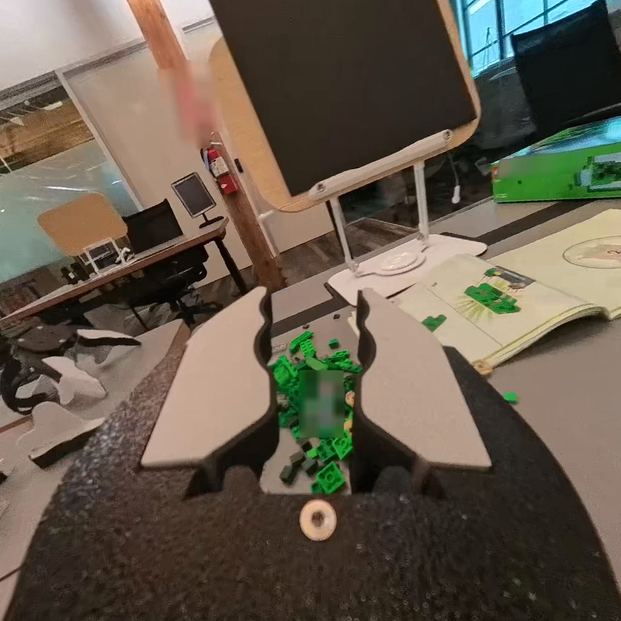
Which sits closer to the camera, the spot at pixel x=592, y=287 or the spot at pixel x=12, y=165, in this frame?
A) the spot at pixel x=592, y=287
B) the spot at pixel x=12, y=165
A
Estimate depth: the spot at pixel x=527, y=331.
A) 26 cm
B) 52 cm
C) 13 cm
A
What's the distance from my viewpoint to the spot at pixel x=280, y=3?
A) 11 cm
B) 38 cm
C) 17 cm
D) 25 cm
B
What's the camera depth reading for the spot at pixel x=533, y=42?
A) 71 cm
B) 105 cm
B
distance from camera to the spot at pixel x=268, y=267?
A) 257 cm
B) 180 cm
A
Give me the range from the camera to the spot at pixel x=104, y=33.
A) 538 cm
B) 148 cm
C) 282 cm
C
